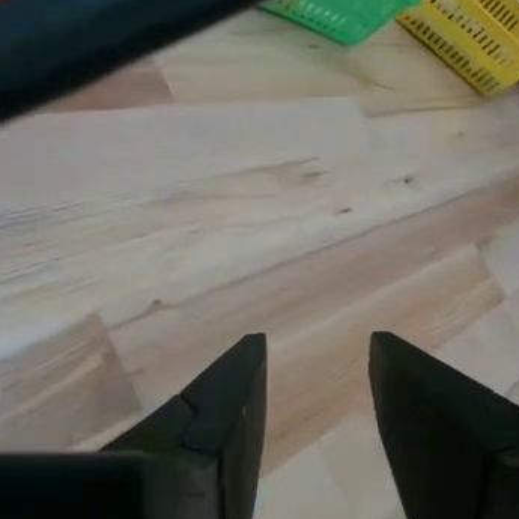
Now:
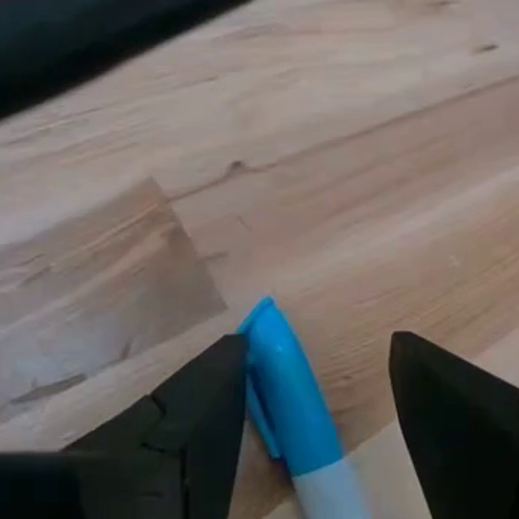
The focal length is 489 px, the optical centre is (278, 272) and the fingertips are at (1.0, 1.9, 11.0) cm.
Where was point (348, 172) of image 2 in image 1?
[234, 308]
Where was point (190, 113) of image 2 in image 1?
[127, 262]
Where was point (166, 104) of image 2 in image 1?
[110, 255]
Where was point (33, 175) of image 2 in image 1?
[12, 309]
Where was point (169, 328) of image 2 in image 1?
[99, 426]
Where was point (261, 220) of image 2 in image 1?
[170, 345]
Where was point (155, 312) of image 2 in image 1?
[91, 412]
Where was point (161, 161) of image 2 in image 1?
[105, 299]
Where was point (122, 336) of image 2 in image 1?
[67, 430]
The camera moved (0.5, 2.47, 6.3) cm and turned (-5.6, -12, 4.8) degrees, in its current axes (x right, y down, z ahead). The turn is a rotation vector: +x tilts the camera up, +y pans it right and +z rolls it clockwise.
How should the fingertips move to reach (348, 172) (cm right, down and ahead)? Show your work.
Same point in image 1: (234, 308)
Lens distortion: small
Without the rotation = (234, 308) rotated by (5.6, 12, -4.8) degrees = (338, 259)
Shift in y = 259 − 172 = 87 px
Pixels from centre = 259 − 272 = -13 px
Depth = (focal length × move down − pixels from centre × move ahead) / shift = (489 × 2.47 − (-13) × 6.3) / 87 = (1207.83 − (-81.9)) / 87 = 1289.73 / 87 = 14.8 cm
Right of the camera = (x − centre x) × depth / focal length = (348 − 278) × 14.8 / 489 = 2.1 cm
Down from the camera = (y − centre y) × depth / focal length = (172 − 272) × 14.8 / 489 = -3.0 cm
From the fingertips = (right, down, depth) − fingertips = (2.1, -3.0, 14.8) − (1.0, 1.9, 11.0) = (1.1, -4.9, 3.8) cm
Between the fingers? no
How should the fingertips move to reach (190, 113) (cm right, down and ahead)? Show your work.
Same point in image 1: (127, 262)
Lens distortion: small
Without the rotation = (127, 262) rotated by (5.6, 12, -4.8) degrees = (231, 223)
Shift in y = 223 − 113 = 110 px
Pixels from centre = 223 − 272 = -49 px
Depth = (focal length × move down − pixels from centre × move ahead) / shift = (489 × 2.47 − (-49) × 6.3) / 110 = (1207.83 − (-308.7)) / 110 = 1516.53 / 110 = 13.8 cm
Right of the camera = (x − centre x) × depth / focal length = (190 − 278) × 13.8 / 489 = -2.5 cm
Down from the camera = (y − centre y) × depth / focal length = (113 − 272) × 13.8 / 489 = -4.5 cm
From the fingertips = (right, down, depth) − fingertips = (-2.5, -4.5, 13.8) − (1.0, 1.9, 11.0) = (-3.5, -6.4, 2.8) cm
Between the fingers? no
